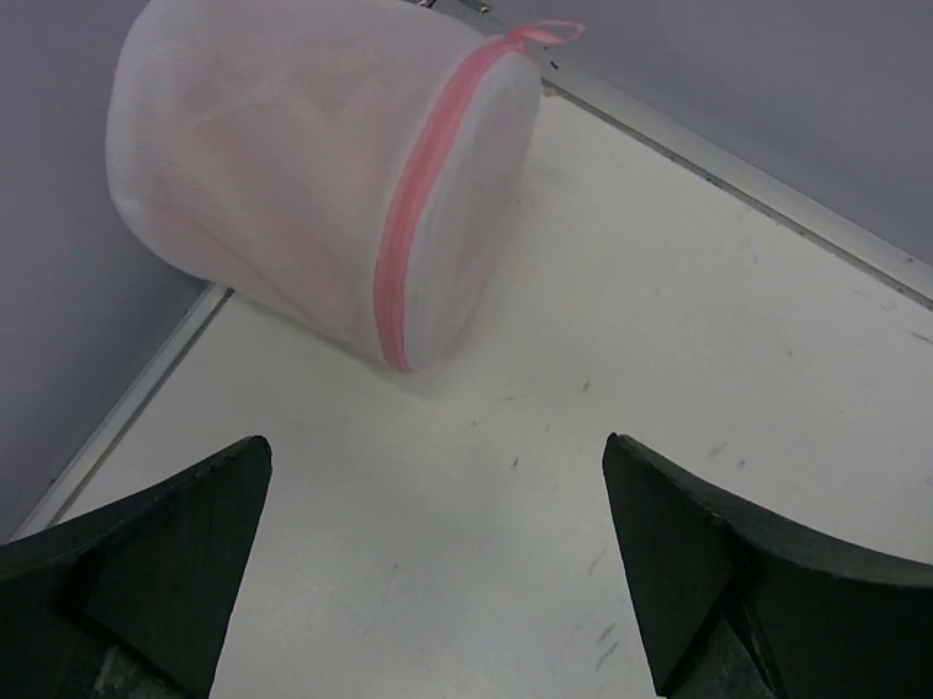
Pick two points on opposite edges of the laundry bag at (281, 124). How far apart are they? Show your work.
True size: about 19.1 cm
Opposite edges: (119, 68), (508, 204)
Apparent size = sqrt((508 - 119)^2 + (204 - 68)^2) = 412 px
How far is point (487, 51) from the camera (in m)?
0.235
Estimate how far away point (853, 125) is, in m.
0.313
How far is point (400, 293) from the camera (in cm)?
23.7
